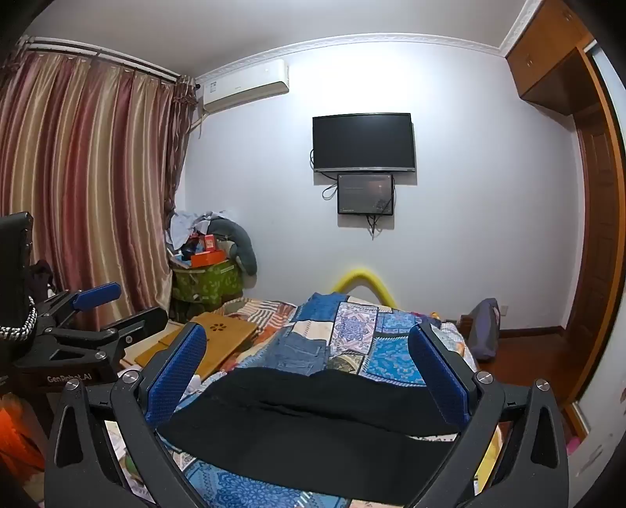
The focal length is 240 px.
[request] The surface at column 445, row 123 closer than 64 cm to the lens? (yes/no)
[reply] No.
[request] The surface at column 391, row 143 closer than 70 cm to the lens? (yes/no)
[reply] No.
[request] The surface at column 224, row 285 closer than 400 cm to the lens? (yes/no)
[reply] Yes.
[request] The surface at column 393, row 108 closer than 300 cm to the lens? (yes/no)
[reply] Yes.
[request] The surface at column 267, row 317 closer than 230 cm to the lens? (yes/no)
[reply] Yes.
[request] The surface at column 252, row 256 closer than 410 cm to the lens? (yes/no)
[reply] Yes.
